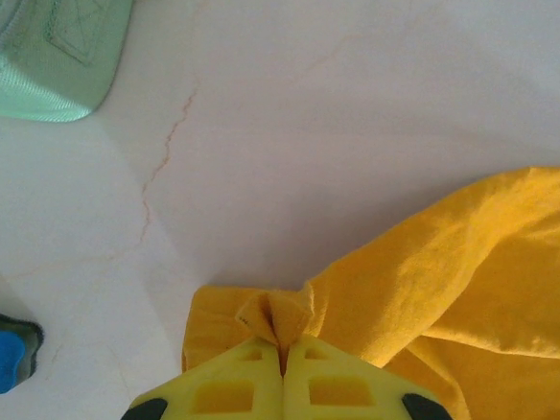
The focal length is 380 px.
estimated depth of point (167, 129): 22.7 centimeters
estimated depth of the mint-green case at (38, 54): 16.8 centimeters
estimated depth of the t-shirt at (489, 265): 21.0 centimeters
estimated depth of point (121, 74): 22.8 centimeters
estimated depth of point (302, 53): 22.1 centimeters
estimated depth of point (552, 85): 21.1 centimeters
